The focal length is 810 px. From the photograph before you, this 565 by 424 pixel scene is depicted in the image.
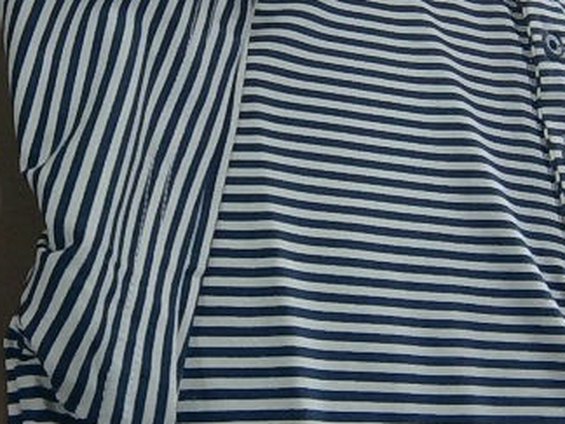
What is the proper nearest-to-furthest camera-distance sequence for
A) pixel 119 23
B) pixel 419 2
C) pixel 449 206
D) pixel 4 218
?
pixel 4 218 → pixel 119 23 → pixel 449 206 → pixel 419 2

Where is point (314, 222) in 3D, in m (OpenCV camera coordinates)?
(0.011, 0.003, 0.282)

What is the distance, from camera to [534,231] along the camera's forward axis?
326mm

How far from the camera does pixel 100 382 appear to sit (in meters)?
0.22

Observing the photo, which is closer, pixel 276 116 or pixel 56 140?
pixel 56 140

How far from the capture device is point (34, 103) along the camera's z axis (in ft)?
0.80

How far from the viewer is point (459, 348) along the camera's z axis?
0.29 m

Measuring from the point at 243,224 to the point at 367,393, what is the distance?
6.7 cm

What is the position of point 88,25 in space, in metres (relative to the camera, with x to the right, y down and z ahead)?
(-0.064, -0.061, 0.258)

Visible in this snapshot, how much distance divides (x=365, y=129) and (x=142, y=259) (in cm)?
10.5

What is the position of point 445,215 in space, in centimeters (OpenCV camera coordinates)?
(5.9, 0.1, 30.7)

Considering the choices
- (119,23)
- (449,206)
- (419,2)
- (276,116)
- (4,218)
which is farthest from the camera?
(419,2)

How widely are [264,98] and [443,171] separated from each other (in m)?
0.08

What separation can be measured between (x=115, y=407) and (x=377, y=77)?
162 millimetres

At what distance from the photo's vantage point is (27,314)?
0.720ft

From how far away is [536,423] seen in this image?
29.8cm

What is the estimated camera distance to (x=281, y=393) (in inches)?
10.11

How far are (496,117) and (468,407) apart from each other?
0.383 ft

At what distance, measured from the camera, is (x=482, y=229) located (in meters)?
0.31

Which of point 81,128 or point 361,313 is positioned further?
point 361,313

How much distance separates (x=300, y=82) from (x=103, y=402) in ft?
0.45

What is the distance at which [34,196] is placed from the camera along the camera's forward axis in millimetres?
245

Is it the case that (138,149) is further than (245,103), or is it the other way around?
(245,103)
